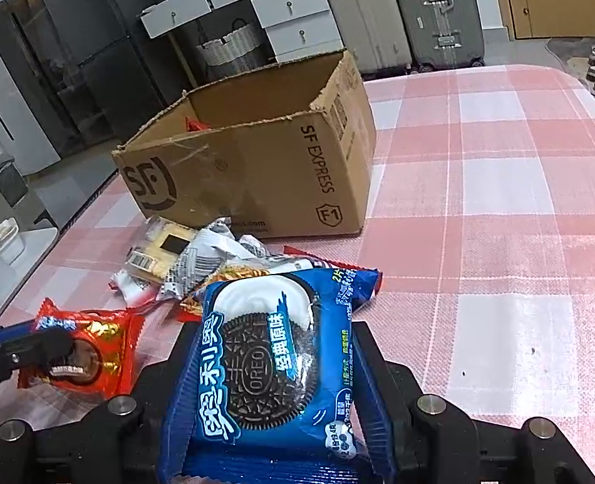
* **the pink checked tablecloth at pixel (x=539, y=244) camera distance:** 24.8 cm
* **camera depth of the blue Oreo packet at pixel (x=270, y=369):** 9.7 cm
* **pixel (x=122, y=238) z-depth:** 45.9 cm
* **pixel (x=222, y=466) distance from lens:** 8.6 cm
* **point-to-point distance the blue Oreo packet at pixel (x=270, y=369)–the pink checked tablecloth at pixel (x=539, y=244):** 24.4 cm
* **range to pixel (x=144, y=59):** 212.9 cm
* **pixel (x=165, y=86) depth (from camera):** 229.7 cm
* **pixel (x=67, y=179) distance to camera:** 271.9 cm
